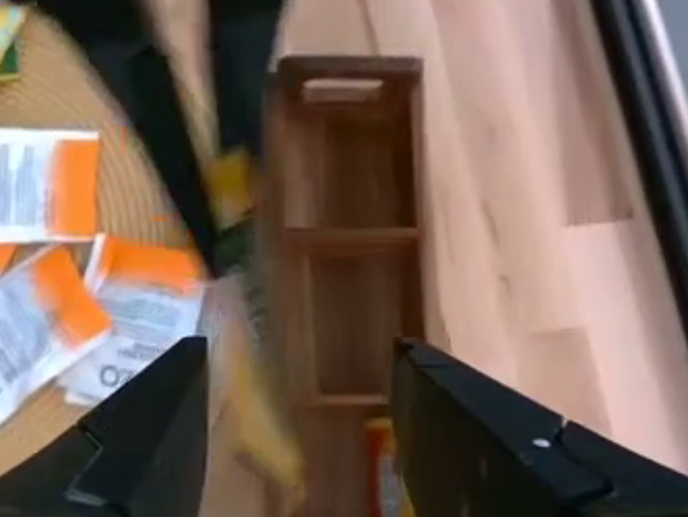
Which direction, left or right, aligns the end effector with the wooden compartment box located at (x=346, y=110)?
right
